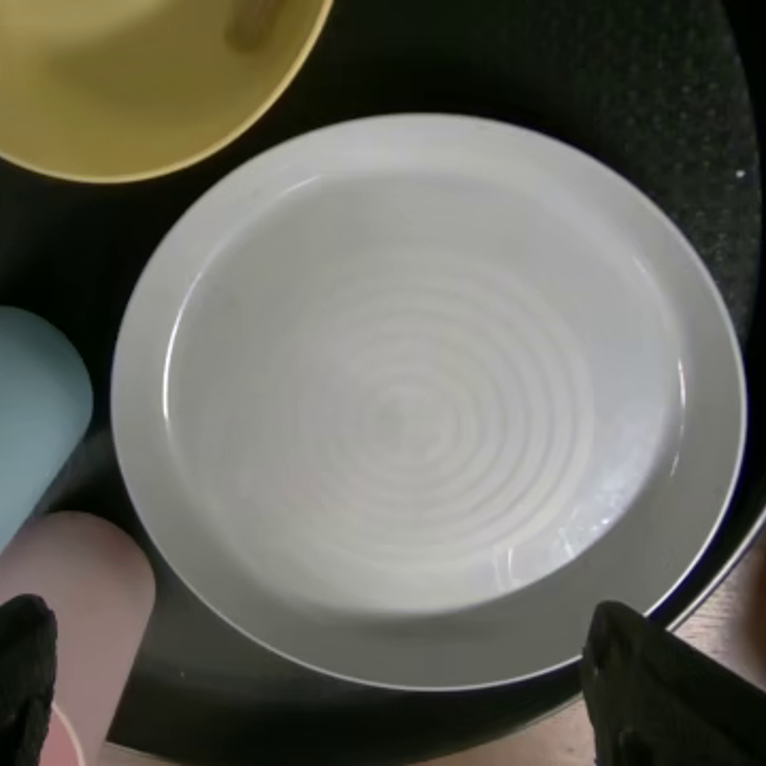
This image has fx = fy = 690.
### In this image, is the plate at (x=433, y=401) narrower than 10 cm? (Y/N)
N

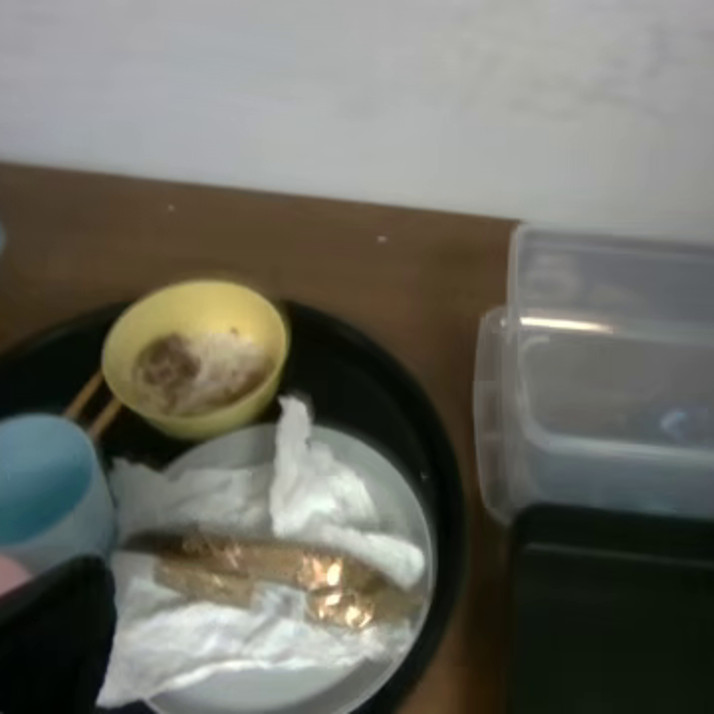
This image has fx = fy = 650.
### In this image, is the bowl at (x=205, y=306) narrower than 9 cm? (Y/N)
N

